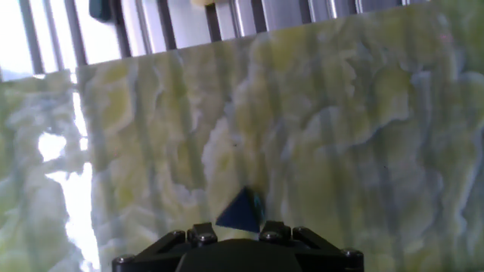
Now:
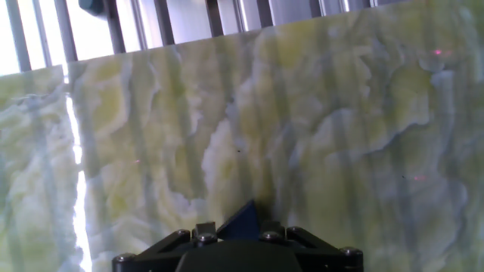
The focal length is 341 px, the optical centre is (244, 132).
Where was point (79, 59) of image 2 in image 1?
[89, 63]
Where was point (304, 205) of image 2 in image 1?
[296, 194]
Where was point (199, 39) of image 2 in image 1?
[199, 44]
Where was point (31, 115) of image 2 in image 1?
[45, 115]
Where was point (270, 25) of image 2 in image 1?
[264, 30]
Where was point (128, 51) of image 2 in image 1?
[134, 55]
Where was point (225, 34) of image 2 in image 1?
[223, 39]
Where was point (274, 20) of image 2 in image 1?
[268, 26]
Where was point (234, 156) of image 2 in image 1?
[231, 150]
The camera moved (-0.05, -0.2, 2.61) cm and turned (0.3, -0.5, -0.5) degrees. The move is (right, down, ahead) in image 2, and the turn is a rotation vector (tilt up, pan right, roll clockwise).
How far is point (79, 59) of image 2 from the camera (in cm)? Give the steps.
In image 1: (89, 63)
Lens distortion: small
Without the rotation = (89, 63) rotated by (-0.3, 0.5, 0.5) degrees = (93, 64)
Disparity in x = 93 - 79 = 14 px
Pixels from centre = 93 - 244 = -151 px
Depth = (focal length * move right - pixels from centre * move ahead) / disparity = (341 * (-0.05) - (-151) * 2.61) / 14 = (-17.05 - (-394.11)) / 14 = 377.06 / 14 = 26.9 cm
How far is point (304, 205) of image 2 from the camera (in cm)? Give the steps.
In image 1: (296, 194)
Lens distortion: small
Without the rotation = (296, 194) rotated by (-0.3, 0.5, 0.5) degrees = (299, 196)
Disparity in y = 196 - 205 = -9 px, too small to triangulate
Depth by eye: about 27.3 cm
